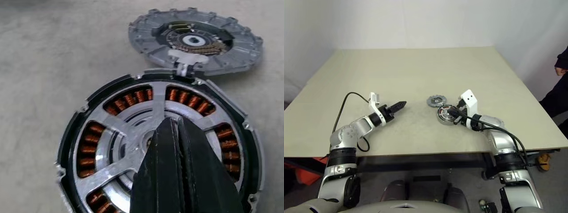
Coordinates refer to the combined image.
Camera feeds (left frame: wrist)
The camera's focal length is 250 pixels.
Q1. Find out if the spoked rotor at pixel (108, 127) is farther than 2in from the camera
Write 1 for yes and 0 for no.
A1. 1

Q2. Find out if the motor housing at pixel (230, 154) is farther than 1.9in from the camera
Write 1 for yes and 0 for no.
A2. 1

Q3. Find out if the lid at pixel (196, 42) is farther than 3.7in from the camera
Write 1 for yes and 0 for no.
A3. 1

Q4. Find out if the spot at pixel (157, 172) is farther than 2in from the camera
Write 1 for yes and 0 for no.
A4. 1

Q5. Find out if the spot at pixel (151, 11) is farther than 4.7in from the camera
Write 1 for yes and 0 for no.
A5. 1

